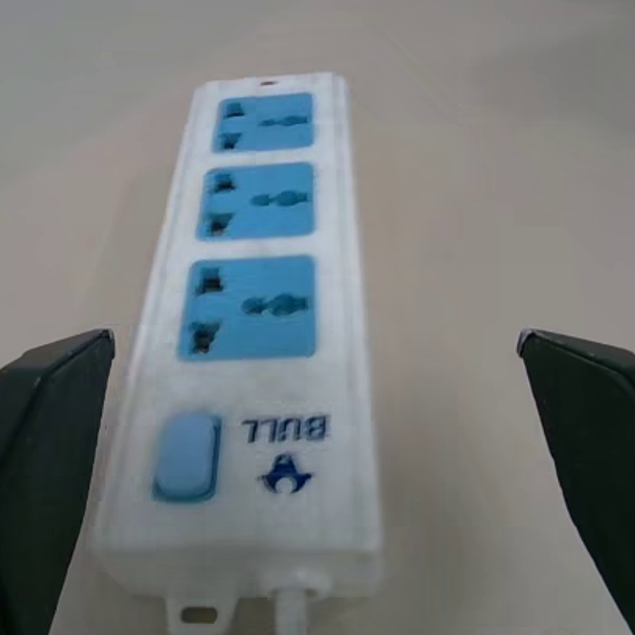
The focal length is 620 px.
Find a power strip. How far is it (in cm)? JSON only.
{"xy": [241, 480], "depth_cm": 11.1}
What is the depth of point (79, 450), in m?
0.09
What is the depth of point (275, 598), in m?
0.10
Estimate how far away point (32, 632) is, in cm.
6.9
